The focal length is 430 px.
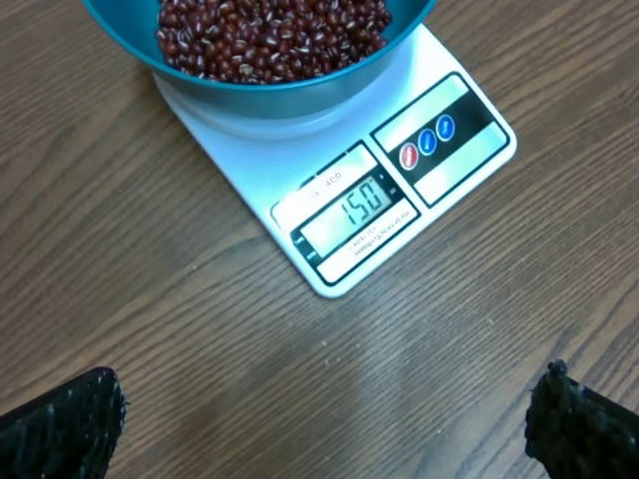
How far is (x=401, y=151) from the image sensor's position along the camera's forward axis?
249 millimetres

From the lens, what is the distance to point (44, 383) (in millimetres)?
245

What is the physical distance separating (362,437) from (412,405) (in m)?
0.032

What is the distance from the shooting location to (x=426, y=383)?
0.792ft

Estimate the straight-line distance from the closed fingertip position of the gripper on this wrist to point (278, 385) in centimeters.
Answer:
15.7

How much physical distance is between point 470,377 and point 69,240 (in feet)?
0.813

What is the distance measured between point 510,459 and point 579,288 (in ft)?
0.351

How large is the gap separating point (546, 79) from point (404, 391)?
220 mm

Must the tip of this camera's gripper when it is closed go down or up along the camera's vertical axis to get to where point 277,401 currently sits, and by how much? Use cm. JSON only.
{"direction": "down", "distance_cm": 5.6}

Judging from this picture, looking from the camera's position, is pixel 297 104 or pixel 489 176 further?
pixel 489 176

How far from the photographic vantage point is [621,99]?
275mm

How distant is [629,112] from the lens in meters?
0.273

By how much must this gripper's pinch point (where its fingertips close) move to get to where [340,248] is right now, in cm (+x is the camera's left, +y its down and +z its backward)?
(-0.9, -2.9, -14.6)

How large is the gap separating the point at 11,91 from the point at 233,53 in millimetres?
167

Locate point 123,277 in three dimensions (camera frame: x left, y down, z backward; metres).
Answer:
(0.115, 0.022, -0.256)

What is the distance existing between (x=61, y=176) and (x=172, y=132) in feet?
0.236

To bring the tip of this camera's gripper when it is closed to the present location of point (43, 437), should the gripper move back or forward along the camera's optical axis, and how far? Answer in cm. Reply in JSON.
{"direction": "back", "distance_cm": 2.2}

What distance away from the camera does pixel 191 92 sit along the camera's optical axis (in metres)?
0.191

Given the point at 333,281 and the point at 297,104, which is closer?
the point at 297,104

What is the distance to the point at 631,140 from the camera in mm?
270

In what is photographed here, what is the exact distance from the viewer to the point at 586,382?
9.46 inches

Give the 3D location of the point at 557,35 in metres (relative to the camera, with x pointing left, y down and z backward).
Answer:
(-0.161, -0.138, -0.285)

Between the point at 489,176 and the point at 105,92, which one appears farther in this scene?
the point at 105,92

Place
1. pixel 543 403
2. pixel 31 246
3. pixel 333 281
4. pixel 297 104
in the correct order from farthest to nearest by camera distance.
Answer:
pixel 31 246
pixel 333 281
pixel 297 104
pixel 543 403

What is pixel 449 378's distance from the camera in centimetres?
24.2

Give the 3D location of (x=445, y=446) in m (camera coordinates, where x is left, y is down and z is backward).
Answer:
(-0.070, 0.114, -0.235)

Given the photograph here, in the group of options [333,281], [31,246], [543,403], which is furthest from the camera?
[31,246]
